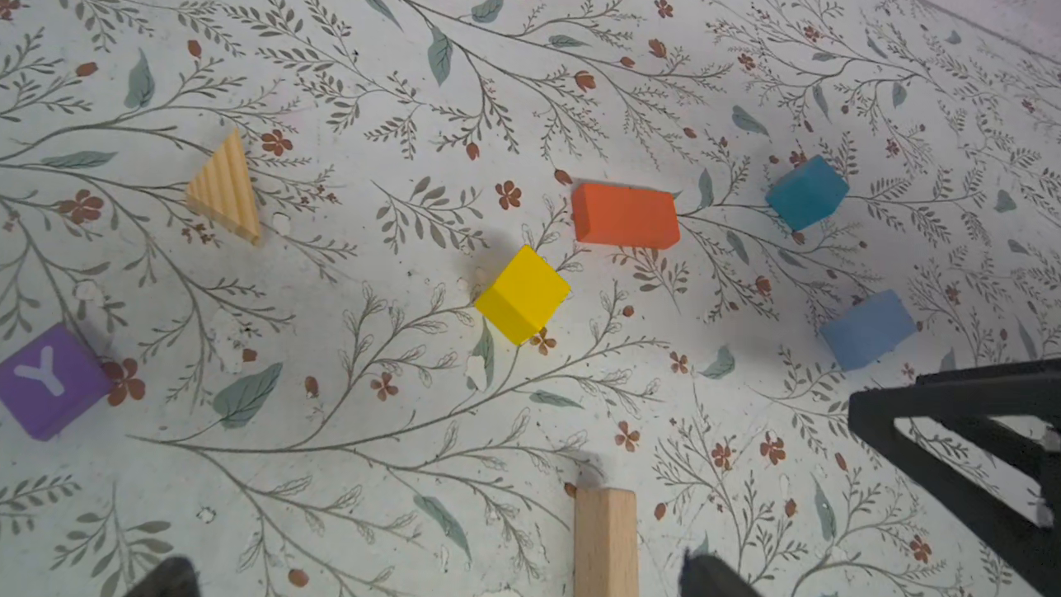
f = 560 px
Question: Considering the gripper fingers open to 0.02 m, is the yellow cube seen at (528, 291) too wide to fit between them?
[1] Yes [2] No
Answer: 1

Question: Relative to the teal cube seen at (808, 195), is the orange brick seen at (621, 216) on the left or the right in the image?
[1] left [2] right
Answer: 1

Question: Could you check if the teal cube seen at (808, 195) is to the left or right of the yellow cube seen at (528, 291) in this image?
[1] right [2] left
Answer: 1

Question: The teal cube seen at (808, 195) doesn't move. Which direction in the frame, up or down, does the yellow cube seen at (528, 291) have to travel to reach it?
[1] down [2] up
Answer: 2

